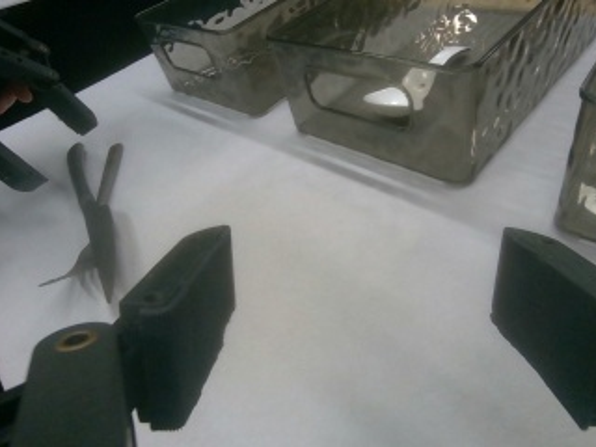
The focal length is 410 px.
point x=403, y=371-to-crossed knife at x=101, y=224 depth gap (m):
0.121
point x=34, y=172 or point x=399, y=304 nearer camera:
point x=399, y=304
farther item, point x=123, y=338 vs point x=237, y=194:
point x=237, y=194
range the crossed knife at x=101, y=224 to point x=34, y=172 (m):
0.058
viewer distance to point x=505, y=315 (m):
0.090
